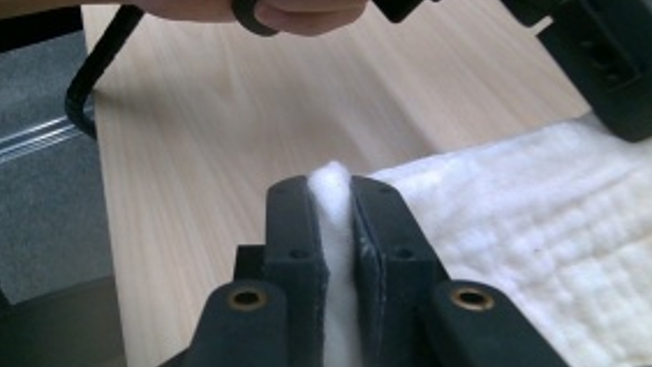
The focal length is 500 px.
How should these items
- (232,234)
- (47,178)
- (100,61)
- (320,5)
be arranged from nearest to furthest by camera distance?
(320,5) < (232,234) < (100,61) < (47,178)

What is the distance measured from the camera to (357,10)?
192 millimetres

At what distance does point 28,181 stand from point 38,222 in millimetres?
141

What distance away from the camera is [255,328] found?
6.4 cm

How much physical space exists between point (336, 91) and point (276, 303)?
20.1 centimetres

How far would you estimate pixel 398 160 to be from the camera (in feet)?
0.748

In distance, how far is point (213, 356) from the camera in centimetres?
5.8

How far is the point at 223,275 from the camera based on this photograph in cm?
19.7

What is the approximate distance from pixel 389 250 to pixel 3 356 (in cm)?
36.6

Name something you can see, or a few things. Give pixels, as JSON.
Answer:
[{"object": "towel", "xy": [630, 248]}]

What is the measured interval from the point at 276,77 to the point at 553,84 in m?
0.137

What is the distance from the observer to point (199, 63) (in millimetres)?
283

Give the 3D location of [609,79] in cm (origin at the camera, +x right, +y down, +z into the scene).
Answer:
(7.1, -2.6, 13.4)

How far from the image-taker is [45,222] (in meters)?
1.072

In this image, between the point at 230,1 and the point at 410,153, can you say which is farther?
the point at 410,153

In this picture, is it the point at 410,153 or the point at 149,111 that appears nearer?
the point at 410,153

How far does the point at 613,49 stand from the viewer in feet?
0.427

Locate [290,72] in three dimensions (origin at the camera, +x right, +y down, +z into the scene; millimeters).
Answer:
(-20, -60, 270)
